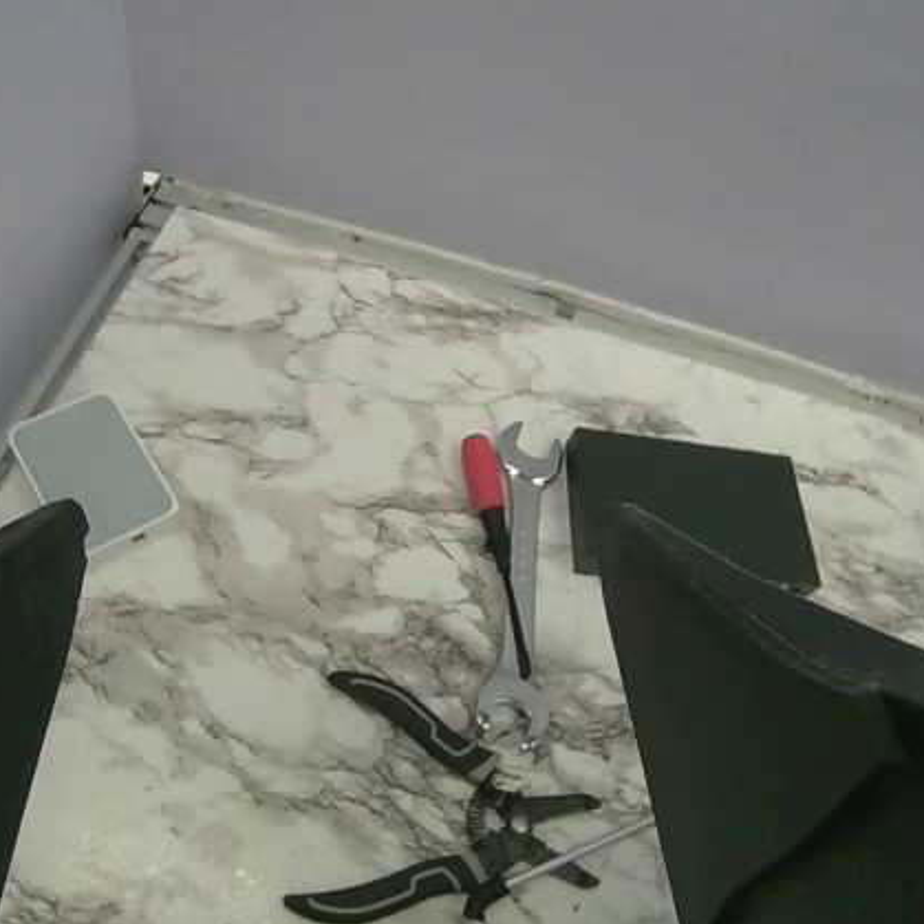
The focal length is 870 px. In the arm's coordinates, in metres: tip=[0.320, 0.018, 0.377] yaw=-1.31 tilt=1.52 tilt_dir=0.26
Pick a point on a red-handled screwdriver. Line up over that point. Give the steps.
Red-handled screwdriver: pixel (477, 457)
Spot straight below the gripper: (249, 875)
Gap right in the picture ~ 0.129 m
Gap up in the picture ~ 0.253 m
Picture right, in the arm's axes = (cos(yaw), sin(yaw)) = (cos(-1.31), sin(-1.31)) = (0.258, -0.966)
Picture up, in the arm's axes = (-sin(yaw), cos(yaw)) = (0.966, 0.258)
Move = gap right * picture right + gap up * picture up = 0.129 * (0.258, -0.966) + 0.253 * (0.966, 0.258) = (0.278, -0.059) m
New position = tip + move = (0.320, 0.018) + (0.278, -0.059) = (0.598, -0.041) m
Length of the move = sqrt(0.278**2 + (-0.059)**2) = 0.284 m
Lined up before the move (within 0.02 m)? 0.284 >= 0.02, so no
